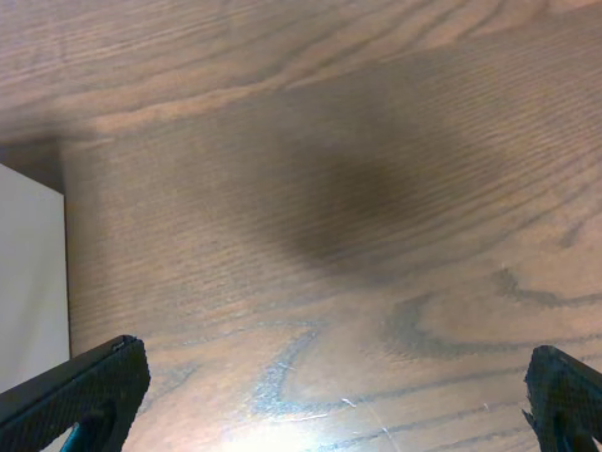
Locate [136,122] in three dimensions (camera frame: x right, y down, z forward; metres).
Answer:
(-0.126, -0.080, 0.324)

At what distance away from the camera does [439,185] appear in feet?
0.93

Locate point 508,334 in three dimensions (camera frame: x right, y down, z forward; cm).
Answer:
(13.4, 7.0, 25.1)

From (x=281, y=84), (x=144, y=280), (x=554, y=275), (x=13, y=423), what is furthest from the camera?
(x=281, y=84)

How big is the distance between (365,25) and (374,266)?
198mm

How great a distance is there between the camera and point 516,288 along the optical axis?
0.26 meters

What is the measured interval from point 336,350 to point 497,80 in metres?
0.23

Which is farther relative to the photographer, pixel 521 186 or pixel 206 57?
pixel 206 57

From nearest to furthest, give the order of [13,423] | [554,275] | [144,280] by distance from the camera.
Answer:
[13,423] → [554,275] → [144,280]

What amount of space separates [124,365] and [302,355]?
185 mm

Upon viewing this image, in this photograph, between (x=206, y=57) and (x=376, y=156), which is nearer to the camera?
(x=376, y=156)

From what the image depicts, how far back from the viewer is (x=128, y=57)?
34.1cm

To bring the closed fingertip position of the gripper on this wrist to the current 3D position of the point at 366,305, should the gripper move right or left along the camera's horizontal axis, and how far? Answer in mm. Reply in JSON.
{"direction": "right", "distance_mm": 36}

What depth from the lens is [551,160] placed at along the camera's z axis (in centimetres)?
27.8

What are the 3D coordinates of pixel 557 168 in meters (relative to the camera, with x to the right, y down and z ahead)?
(0.184, -0.041, 0.276)

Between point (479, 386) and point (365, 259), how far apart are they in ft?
0.35

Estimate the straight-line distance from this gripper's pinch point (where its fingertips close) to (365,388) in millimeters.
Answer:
176

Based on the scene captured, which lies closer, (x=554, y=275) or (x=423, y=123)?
(x=554, y=275)

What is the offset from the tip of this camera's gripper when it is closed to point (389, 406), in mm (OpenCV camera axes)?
(48, 77, 154)

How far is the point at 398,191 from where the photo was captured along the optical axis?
0.28 metres

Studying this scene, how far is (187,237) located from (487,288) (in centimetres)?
20.8

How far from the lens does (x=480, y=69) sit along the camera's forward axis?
304 mm

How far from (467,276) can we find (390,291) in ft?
0.17

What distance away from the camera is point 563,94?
0.954 feet

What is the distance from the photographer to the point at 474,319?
0.840ft

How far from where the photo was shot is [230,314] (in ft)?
0.90

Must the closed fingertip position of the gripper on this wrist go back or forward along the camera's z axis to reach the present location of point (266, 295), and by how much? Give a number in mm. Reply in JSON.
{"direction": "forward", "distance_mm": 182}
